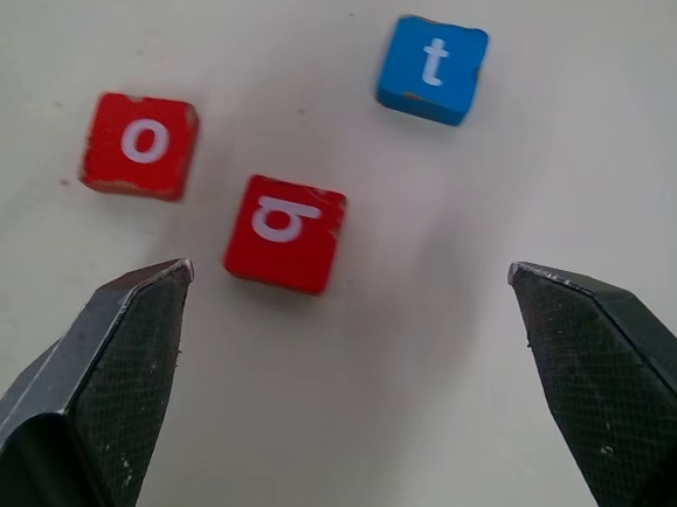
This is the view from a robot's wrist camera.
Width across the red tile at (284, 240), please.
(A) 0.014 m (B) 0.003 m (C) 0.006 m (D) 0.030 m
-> D
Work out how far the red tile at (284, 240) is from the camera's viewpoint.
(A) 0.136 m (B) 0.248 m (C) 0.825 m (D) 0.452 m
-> A
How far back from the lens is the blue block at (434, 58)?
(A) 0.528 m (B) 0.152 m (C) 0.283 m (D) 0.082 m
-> B
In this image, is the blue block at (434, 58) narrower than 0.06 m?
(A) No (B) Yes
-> B
